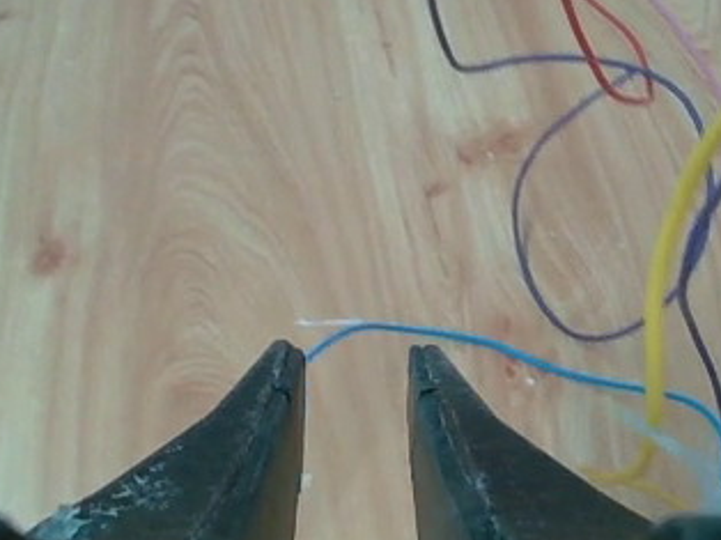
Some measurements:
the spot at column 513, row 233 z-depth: 320mm.
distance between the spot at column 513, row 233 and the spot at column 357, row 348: 71mm.
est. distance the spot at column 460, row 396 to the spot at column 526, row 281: 195mm.
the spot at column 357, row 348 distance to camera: 299mm.
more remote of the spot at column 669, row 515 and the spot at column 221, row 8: The spot at column 221, row 8.
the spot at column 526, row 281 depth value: 309mm.
